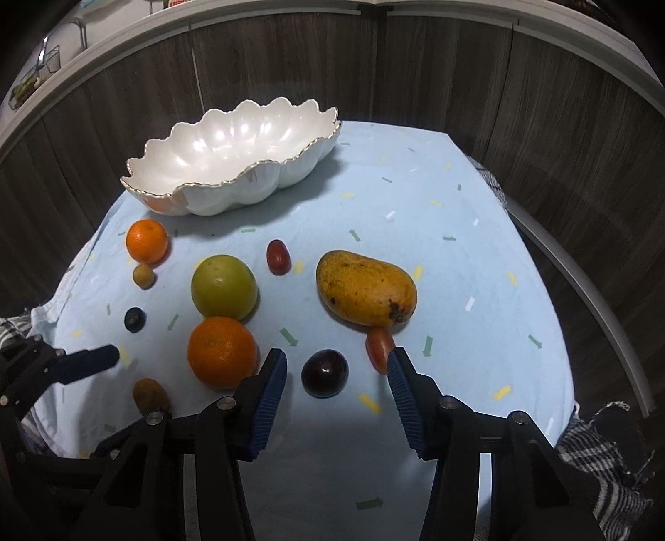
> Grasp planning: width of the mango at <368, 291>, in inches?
1.7 in
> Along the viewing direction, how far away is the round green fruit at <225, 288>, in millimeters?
151 mm
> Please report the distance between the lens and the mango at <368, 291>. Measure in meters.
0.152 m
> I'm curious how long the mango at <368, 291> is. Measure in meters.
0.068 m
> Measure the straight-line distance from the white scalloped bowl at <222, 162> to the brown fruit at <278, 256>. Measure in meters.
0.232 m
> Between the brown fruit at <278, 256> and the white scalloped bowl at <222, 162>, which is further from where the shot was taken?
the white scalloped bowl
